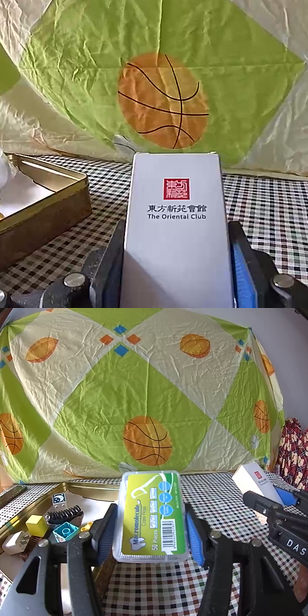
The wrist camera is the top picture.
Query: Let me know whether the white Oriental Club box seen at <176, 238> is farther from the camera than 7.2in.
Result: No
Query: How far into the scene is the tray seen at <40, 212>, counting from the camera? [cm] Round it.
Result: 27cm
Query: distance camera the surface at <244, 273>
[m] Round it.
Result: 0.08m
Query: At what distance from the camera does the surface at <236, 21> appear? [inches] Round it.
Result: 15in
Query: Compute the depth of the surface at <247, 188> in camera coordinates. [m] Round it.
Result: 0.42m
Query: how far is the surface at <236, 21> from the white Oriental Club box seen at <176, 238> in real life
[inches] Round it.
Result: 15in
